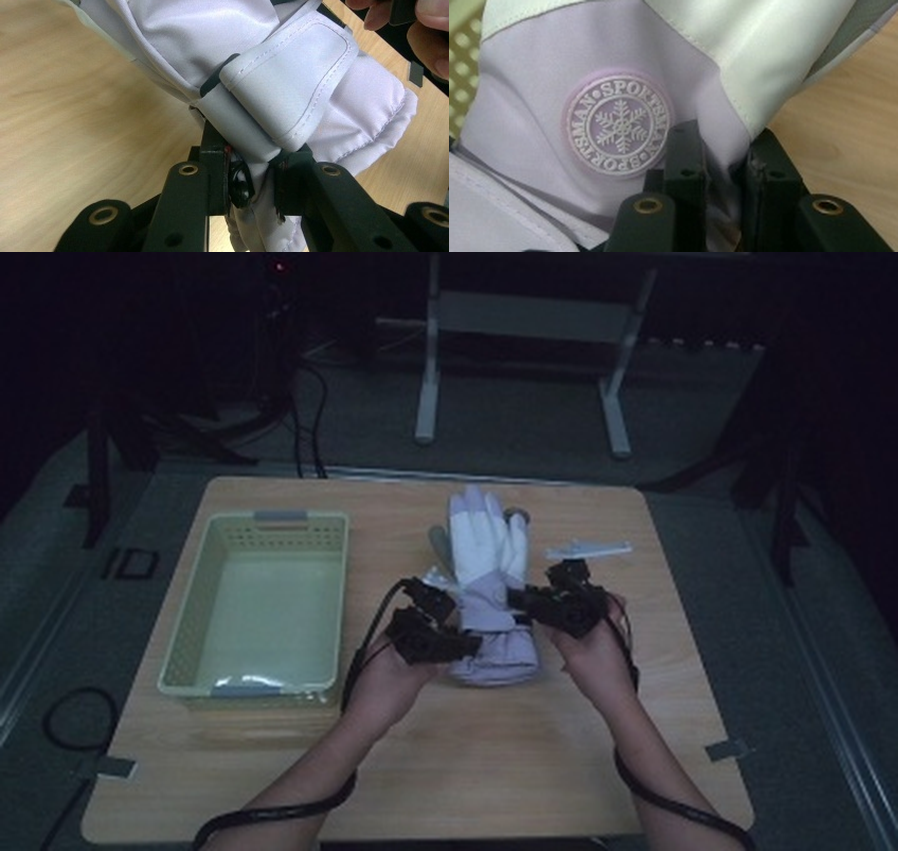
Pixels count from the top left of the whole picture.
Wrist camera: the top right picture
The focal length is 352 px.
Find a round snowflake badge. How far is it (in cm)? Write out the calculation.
Location: (617, 123)
Opposite edges: (583, 90), (653, 159)
Apparent span = √((653 - 583)² + (159 - 90)²) = 98 px
Actual span ≈ 2.6 cm
Depth = focal length × actual span / apparent span = 352 × 2.6 / 98 = 9.3 cm
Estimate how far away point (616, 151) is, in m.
0.093
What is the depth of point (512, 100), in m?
0.090
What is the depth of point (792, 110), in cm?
24.7
